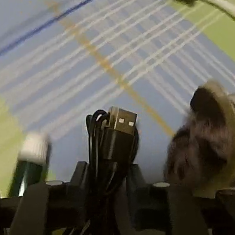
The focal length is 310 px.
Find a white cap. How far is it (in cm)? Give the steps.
Position in the image: (34, 146)
Edges: (22, 144), (48, 151)
Size in pixels = √((48 − 22)² + (151 − 144)²) = 27 px
True size ≈ 1.5 cm
Distance = focal length × true size / size in pixels = 310 × 1.5 / 27 = 17.2 cm
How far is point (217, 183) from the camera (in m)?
0.132
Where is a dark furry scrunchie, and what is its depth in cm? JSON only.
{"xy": [222, 141], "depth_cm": 12.9}
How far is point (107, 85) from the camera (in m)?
0.199
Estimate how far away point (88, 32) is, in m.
0.217
